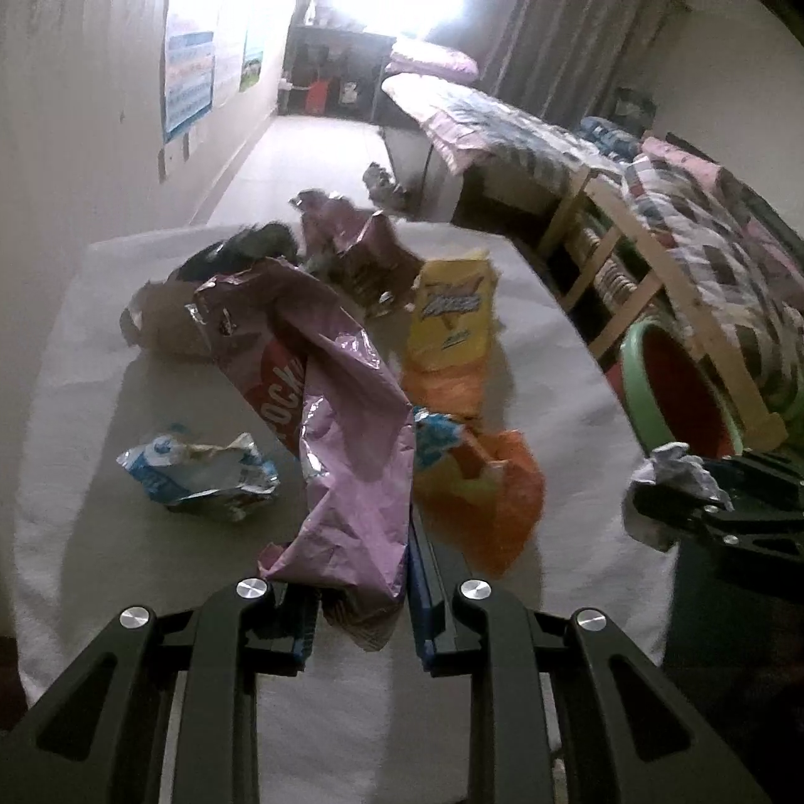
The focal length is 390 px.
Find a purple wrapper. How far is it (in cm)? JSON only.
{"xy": [358, 245], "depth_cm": 25.6}
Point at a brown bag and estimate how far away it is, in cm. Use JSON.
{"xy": [163, 314], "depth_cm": 22.0}
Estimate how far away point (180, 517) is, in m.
0.208
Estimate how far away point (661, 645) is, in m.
0.211
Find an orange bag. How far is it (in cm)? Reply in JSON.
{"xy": [483, 496], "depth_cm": 19.9}
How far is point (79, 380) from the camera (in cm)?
23.7
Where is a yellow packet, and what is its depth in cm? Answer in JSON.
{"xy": [452, 314], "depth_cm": 25.6}
